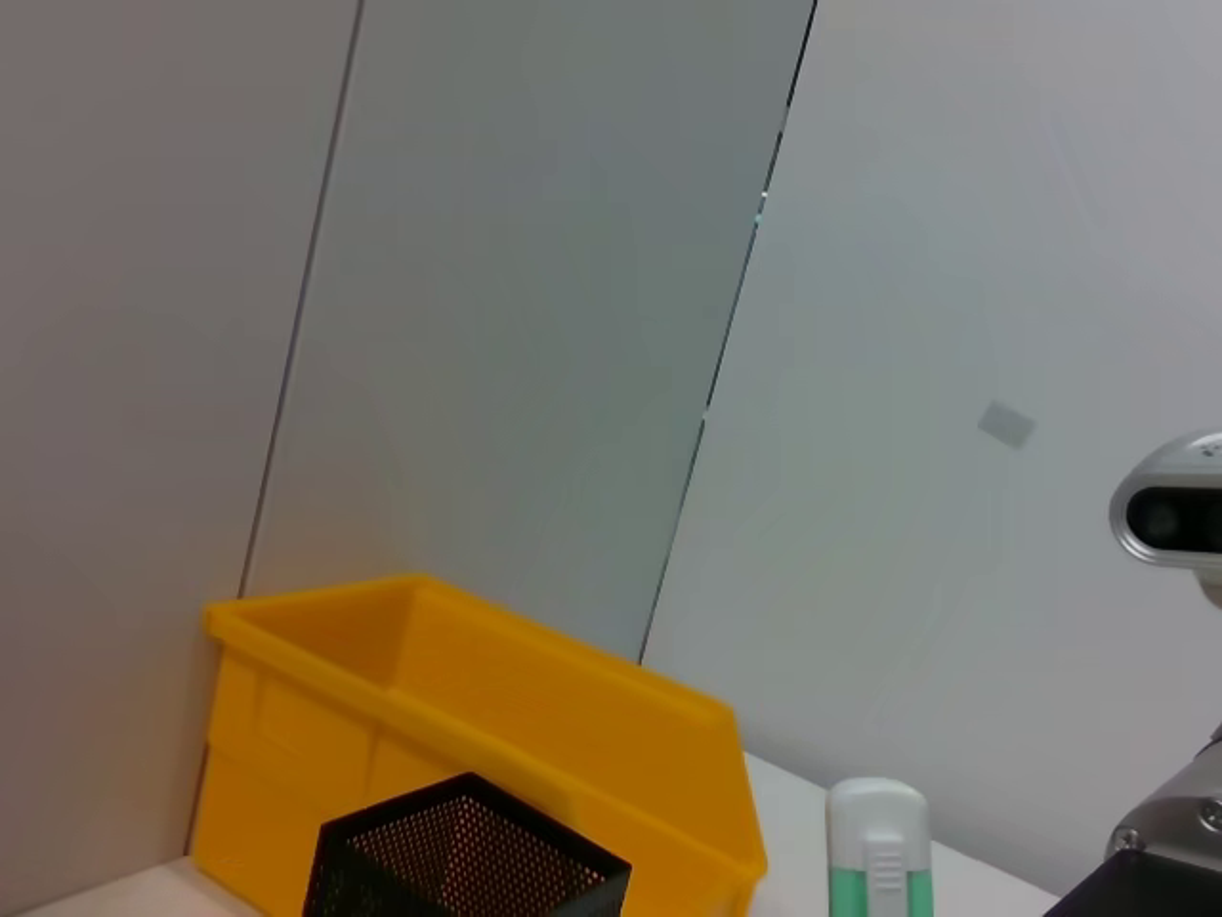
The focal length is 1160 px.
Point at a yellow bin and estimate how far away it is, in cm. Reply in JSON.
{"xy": [367, 692], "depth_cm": 43.9}
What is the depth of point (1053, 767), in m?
0.736
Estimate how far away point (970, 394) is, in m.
0.750
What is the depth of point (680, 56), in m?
0.670
